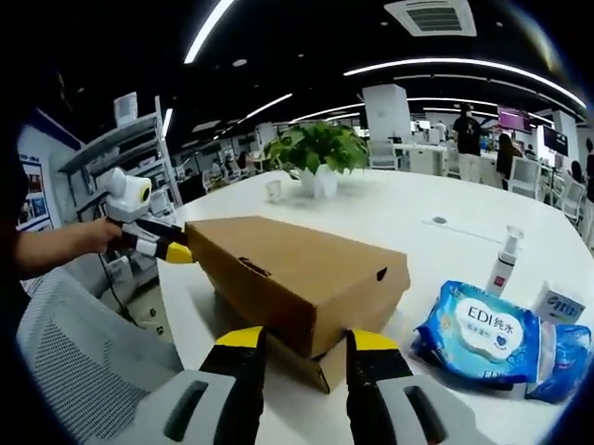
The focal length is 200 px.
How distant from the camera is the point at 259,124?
5.380 m

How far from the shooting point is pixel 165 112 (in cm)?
270.1

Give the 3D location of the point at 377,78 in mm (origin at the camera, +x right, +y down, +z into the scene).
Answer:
(1872, -4209, 3623)

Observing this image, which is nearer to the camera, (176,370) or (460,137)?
(176,370)

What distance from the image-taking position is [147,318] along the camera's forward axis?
121.9cm

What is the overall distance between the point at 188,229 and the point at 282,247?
0.588ft

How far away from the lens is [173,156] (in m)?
4.779

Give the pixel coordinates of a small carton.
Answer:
(557, 304)

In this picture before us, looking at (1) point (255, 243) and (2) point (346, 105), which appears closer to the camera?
(1) point (255, 243)

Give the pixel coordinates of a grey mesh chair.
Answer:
(74, 352)

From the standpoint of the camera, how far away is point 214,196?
4.224 feet

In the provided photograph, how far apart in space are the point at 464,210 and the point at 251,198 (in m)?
0.913

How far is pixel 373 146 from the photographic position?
2939 mm

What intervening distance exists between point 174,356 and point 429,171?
333.3 cm

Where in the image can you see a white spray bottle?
[506,260]

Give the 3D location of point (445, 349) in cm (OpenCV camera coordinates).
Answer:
(14.4, 11.4, 14.0)

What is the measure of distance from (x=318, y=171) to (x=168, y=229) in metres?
0.540

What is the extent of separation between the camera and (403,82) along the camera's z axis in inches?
143.72

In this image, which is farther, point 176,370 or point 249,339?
point 176,370

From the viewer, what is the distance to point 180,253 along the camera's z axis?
0.775 ft
